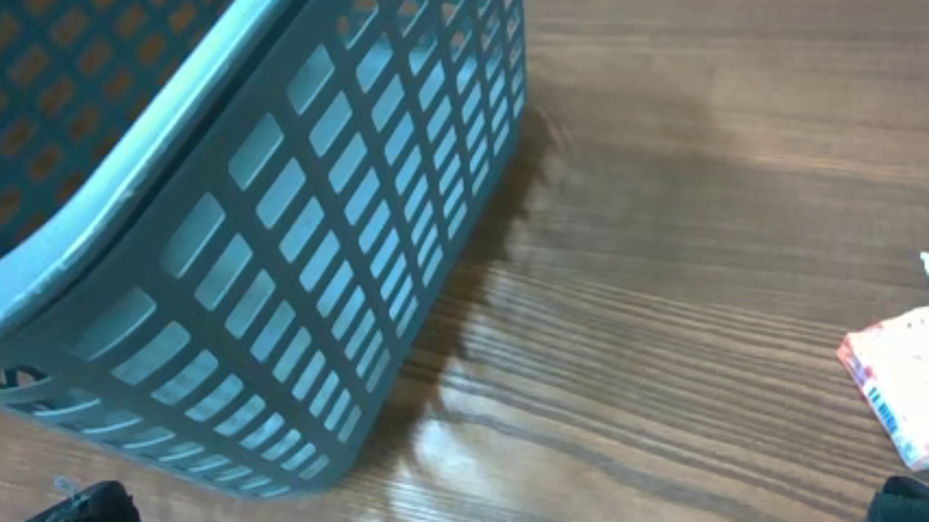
Tell the distance of the fingers tips to the basket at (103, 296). Round it.
approximately 15 centimeters
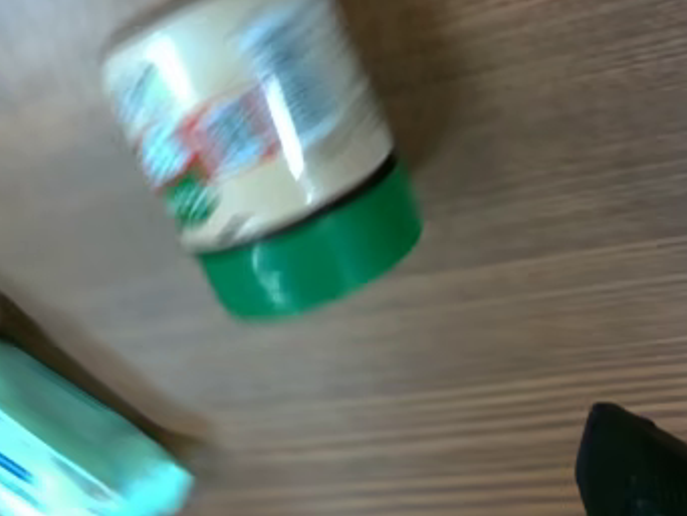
Tell the distance of the fingers tips to the green-lidded jar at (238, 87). Round it.
approximately 9 centimeters
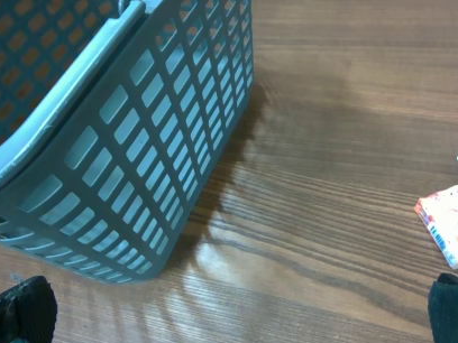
Tell the distance of the fingers tips to the basket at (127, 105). Round it.
approximately 19 centimeters
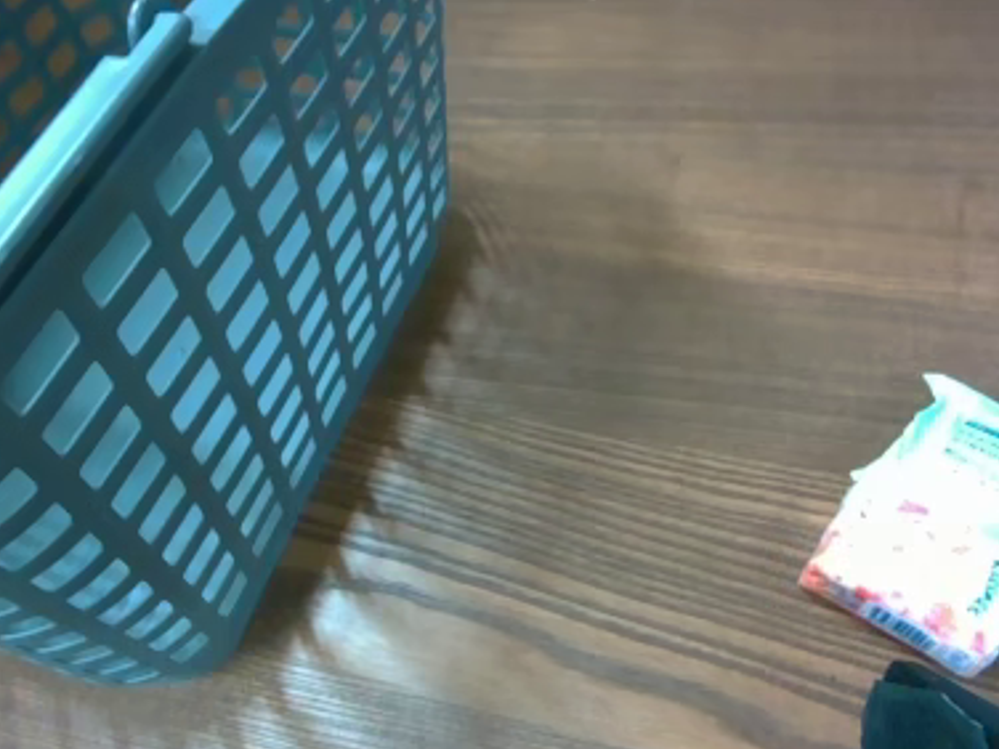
Tell the distance of the fingers tips to the basket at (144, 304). Round it.
approximately 19 centimeters
